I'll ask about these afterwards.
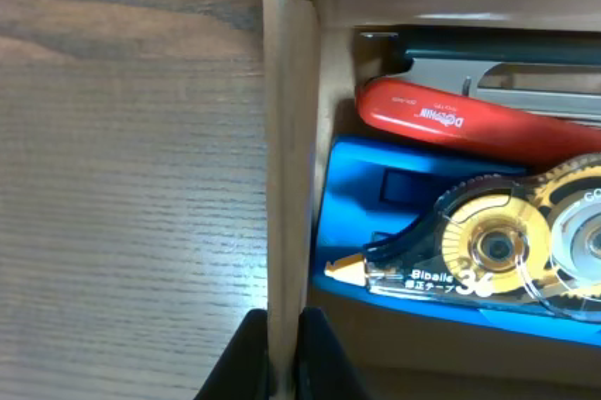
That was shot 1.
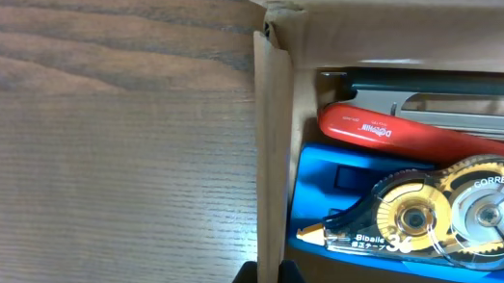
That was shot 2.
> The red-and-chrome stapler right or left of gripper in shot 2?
Right
